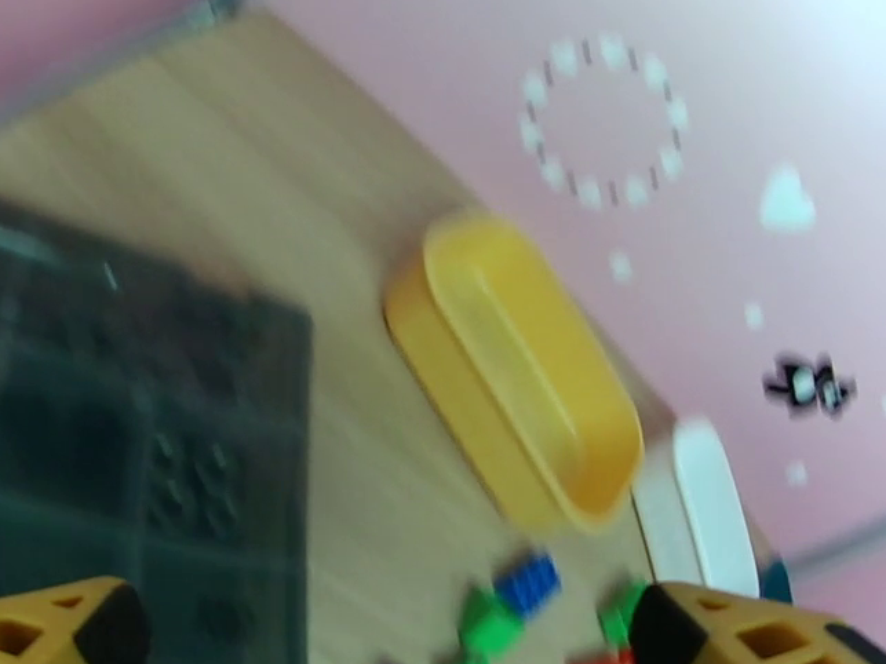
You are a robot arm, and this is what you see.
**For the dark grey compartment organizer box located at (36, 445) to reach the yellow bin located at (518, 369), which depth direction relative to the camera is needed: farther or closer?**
Farther.

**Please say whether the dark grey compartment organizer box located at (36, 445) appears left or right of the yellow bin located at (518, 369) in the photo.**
Left.

